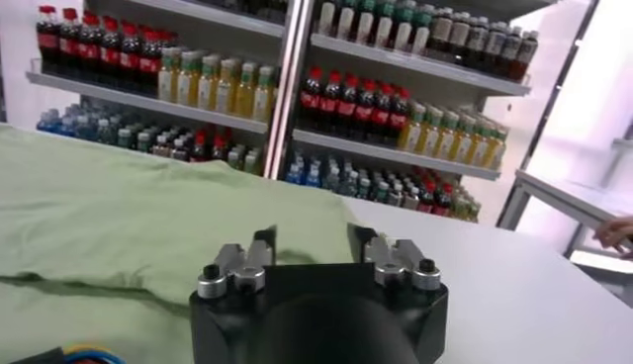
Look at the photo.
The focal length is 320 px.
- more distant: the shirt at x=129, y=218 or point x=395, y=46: point x=395, y=46
